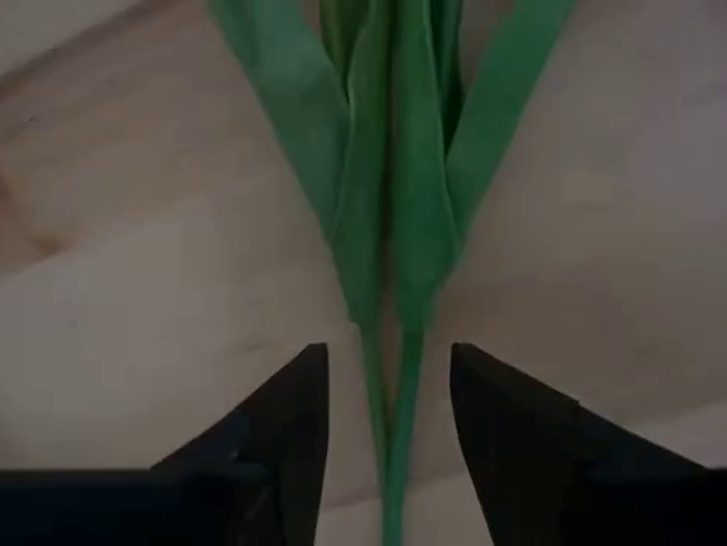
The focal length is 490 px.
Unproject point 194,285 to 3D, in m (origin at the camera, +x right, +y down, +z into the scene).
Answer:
(-0.046, 0.004, 0.132)

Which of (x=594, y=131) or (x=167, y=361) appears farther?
(x=167, y=361)

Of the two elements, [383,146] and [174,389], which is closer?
[383,146]

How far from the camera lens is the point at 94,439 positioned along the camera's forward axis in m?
0.14

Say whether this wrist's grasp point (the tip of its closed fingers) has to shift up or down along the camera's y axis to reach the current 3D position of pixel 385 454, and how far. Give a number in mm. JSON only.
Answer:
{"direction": "down", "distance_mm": 30}

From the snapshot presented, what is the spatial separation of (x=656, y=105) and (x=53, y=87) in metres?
0.15

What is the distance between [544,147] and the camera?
11.9 centimetres

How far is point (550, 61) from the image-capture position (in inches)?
4.50

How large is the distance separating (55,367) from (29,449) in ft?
0.10

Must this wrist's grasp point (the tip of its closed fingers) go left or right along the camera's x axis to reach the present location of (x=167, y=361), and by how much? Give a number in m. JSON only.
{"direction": "left", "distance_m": 0.063}

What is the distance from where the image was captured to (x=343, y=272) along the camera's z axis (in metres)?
0.12

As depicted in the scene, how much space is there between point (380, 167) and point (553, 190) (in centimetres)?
4.3

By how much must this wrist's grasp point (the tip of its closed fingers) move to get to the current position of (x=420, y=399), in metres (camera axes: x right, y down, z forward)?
(0.009, 0.015, 0.026)

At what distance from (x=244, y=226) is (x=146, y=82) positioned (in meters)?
0.04

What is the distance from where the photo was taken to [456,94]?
0.11 meters

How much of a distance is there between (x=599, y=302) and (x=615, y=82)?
53mm

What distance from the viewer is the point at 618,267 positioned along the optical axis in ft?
0.41

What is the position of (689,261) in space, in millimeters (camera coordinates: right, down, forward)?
(80, -3, 123)

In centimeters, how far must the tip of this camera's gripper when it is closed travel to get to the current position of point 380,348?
2.1

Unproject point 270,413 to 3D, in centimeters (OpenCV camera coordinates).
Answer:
(-1.3, 2.0, 6.9)

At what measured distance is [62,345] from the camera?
13.9 centimetres

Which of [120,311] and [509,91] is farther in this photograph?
[120,311]

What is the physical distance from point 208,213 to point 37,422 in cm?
8.7

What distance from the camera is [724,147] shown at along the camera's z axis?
11.6 centimetres

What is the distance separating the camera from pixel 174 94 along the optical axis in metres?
0.12
